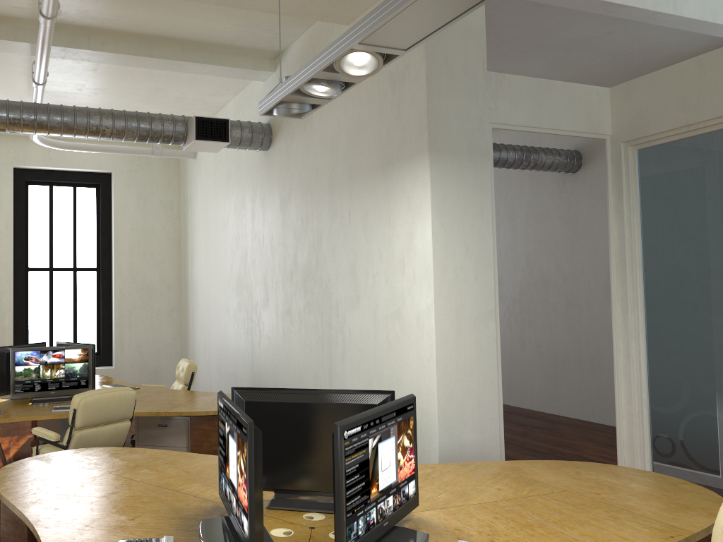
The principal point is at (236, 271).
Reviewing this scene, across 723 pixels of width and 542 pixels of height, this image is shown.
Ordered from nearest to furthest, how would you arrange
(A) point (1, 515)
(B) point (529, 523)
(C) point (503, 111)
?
(B) point (529, 523) → (A) point (1, 515) → (C) point (503, 111)

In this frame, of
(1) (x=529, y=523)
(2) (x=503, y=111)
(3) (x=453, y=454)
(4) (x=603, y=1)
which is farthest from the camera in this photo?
(4) (x=603, y=1)

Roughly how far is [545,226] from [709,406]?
208 inches

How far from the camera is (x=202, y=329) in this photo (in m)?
9.69

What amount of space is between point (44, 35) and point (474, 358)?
434cm

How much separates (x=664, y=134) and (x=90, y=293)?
51.3 feet

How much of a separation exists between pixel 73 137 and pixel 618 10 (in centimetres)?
513

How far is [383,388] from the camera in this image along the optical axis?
499 centimetres

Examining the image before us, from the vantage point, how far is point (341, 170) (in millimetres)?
5631

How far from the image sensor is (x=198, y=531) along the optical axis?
8.84 feet

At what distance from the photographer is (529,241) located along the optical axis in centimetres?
958

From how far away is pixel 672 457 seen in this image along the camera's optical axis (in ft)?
15.4

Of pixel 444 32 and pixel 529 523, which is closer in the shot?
pixel 529 523

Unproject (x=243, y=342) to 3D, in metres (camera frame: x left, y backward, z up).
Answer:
(-0.10, -7.97, -0.91)

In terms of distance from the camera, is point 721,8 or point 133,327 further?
point 133,327

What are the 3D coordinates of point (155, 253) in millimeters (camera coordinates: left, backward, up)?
(1391, -10790, 298)

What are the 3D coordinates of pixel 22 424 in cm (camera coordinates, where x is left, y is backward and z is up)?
(308, -899, -221)

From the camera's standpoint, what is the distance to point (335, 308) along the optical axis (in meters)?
5.74

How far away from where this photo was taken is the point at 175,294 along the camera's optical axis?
10.9 meters

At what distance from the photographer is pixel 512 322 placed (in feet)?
32.6

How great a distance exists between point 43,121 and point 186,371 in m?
3.21

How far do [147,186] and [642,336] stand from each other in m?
7.81
